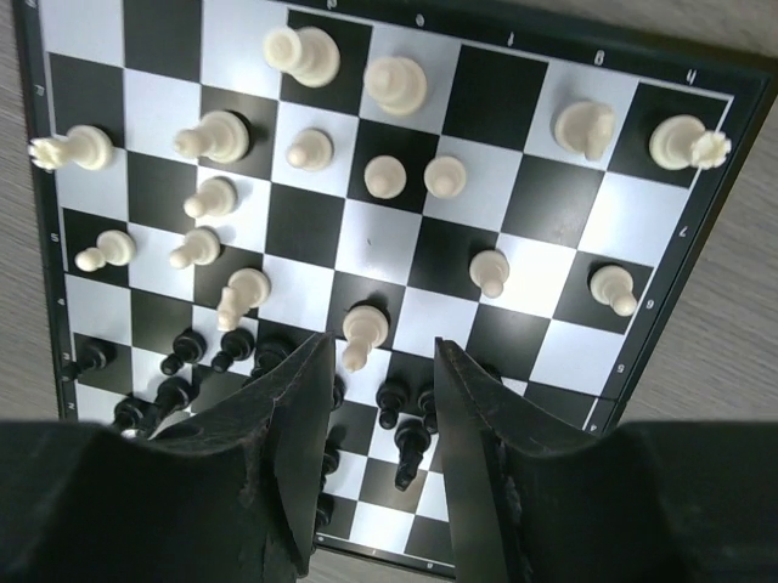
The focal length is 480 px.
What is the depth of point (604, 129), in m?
0.14
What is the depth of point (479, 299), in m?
0.20
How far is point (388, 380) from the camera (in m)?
0.22
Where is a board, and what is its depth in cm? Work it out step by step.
Pixel: (401, 243)
Edge pixels: (37, 197), (662, 329)
Span in the image = sqrt((662 - 37)^2 + (329 - 197)^2) = 639 px
Physical span ≈ 27.5 cm
Depth = focal length * physical span / span in the image = 480 * 27.5 / 639 = 20.7 cm
